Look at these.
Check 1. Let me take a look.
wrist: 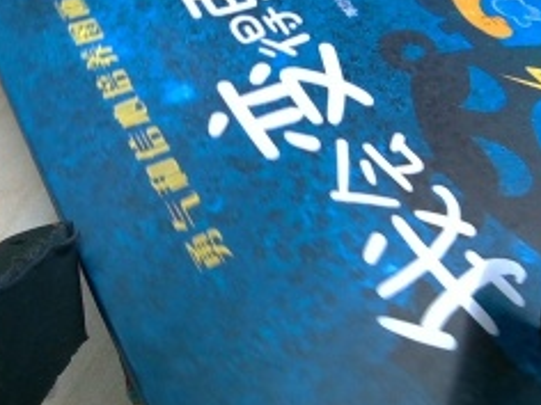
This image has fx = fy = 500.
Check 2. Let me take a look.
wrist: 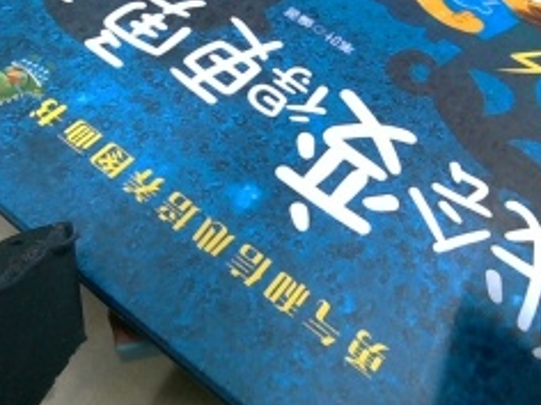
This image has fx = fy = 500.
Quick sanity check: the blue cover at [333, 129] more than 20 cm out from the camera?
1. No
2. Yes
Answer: 1
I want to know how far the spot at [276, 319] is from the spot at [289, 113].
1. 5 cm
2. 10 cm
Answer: 1
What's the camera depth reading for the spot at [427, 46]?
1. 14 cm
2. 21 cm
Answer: 1
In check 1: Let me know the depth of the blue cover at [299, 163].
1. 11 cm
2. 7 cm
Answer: 1
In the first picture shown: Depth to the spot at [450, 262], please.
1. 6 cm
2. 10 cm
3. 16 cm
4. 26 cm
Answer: 2
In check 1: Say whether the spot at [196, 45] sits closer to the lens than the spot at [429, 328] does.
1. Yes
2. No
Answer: 2
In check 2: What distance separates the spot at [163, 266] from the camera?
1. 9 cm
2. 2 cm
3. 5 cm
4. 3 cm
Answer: 1
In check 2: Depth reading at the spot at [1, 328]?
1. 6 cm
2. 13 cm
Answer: 1
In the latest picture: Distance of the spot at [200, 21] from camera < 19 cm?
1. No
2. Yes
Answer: 2
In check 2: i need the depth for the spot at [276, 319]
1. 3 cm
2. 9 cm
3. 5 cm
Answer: 2
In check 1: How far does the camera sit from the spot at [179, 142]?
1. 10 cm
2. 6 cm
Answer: 1
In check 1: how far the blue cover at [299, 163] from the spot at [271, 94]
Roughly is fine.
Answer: 2 cm.
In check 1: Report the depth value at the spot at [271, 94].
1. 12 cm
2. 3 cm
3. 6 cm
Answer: 1
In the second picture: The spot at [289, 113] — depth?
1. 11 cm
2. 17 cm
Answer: 1
